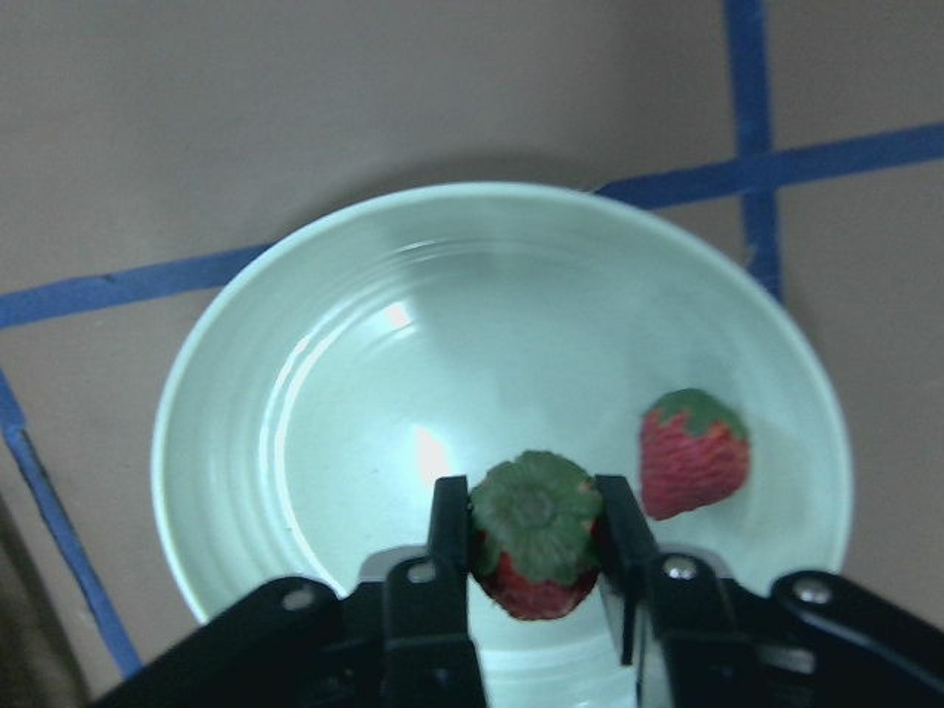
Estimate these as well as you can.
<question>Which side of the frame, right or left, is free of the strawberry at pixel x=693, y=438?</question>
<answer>left</answer>
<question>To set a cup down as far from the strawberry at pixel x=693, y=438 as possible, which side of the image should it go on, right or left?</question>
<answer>left</answer>
